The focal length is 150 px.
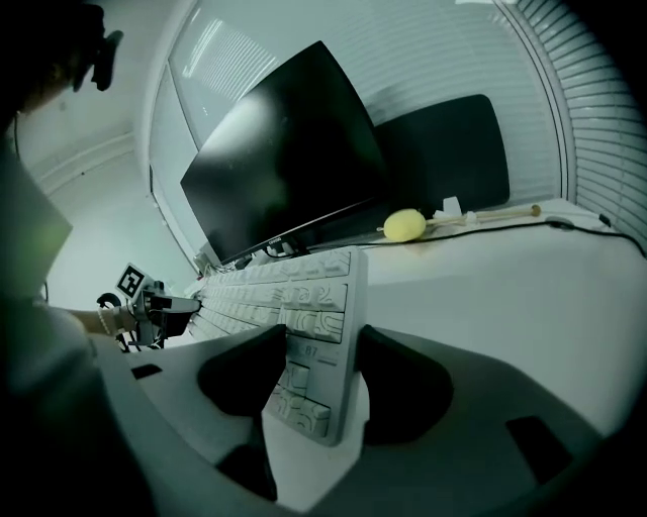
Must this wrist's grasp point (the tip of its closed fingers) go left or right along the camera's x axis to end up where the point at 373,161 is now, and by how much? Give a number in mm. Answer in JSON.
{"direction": "right", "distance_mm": 97}

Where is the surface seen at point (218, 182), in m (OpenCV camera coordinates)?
(-0.300, -0.206, 0.360)

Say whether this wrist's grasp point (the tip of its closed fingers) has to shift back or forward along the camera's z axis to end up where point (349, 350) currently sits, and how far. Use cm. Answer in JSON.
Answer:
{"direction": "back", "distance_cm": 3.0}

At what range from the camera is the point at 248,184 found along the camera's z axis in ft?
1.11

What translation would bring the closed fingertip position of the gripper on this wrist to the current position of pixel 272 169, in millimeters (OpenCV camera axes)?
(-109, -243, 198)

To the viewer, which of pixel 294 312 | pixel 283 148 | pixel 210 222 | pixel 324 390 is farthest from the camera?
pixel 210 222

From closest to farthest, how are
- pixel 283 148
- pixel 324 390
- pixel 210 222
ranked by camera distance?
1. pixel 324 390
2. pixel 283 148
3. pixel 210 222

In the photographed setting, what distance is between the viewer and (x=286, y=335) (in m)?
0.10

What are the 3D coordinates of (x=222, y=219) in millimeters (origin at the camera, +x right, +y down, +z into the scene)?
(-319, -110, 423)

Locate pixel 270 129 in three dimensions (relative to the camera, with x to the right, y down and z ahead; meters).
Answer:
(-0.114, -0.264, 0.260)

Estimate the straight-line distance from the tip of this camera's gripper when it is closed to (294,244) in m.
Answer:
0.36

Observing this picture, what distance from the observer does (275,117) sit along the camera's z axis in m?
0.24

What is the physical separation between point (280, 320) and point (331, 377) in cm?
5.1

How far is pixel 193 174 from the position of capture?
368 millimetres

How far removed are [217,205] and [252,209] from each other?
141mm

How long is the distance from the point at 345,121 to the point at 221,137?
1.032ft

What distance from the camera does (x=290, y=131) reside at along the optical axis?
10.02 inches

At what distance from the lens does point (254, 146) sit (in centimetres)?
28.7

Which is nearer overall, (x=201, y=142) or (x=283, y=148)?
(x=283, y=148)

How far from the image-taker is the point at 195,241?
4.404 feet

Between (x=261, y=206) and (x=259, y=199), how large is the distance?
0.060ft

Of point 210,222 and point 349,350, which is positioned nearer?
point 349,350

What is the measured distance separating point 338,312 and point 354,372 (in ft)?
0.12

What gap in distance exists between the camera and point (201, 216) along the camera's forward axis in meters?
0.44

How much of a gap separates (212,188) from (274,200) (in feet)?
0.75

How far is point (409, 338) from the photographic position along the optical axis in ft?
0.21

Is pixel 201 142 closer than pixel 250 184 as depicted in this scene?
No
